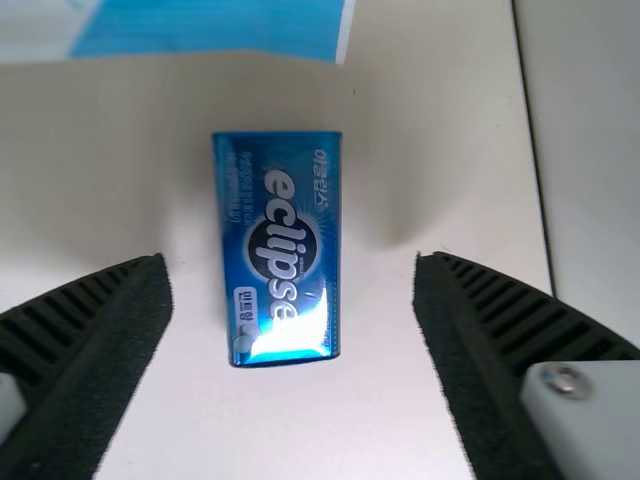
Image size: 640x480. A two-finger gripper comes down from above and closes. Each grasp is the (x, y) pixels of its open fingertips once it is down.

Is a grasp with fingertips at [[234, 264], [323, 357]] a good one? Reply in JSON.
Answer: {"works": false, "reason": "finger_hits_object"}

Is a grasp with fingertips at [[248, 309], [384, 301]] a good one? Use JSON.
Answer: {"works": false, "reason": "finger_hits_object"}

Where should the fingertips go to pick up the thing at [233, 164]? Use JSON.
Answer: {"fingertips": [[192, 248], [362, 240]]}

